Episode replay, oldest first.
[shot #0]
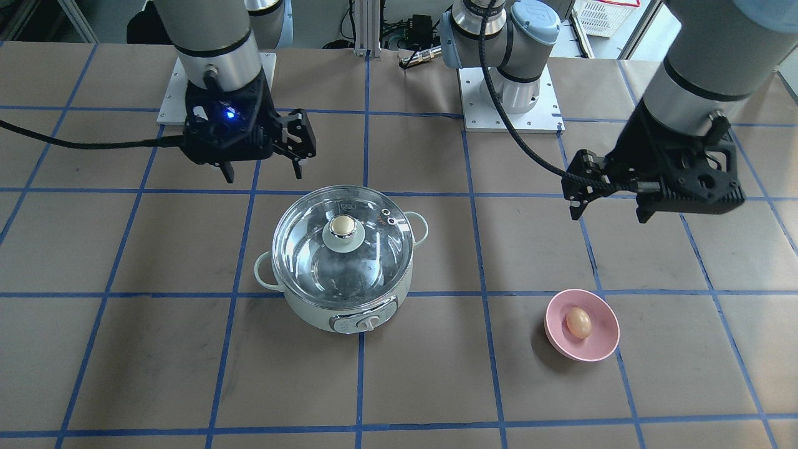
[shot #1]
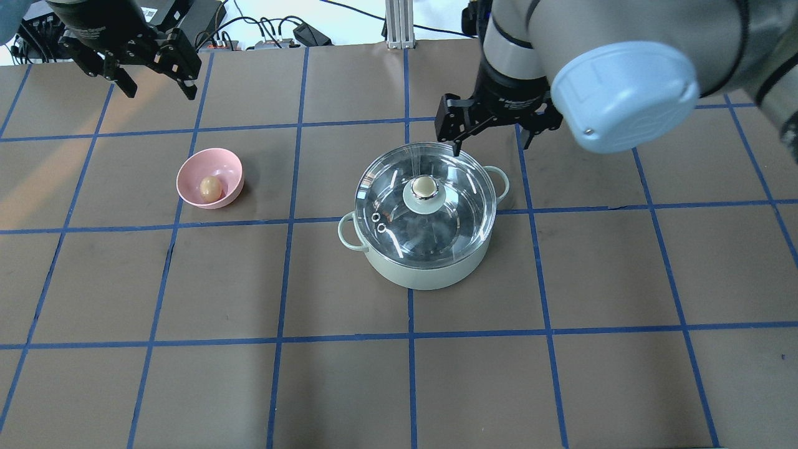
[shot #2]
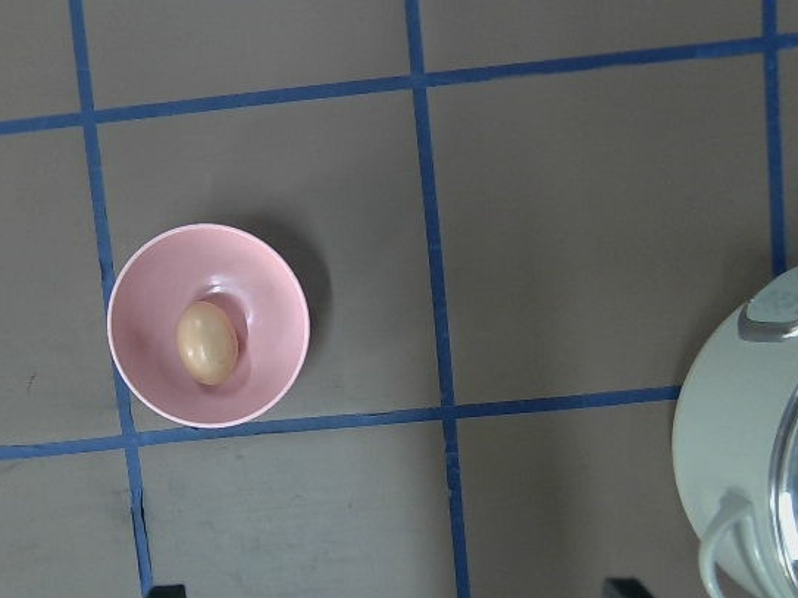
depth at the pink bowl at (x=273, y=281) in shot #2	0.472 metres
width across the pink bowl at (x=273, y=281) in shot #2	0.136 metres
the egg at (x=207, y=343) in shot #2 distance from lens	0.471 metres
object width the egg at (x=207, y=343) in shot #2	0.043 metres
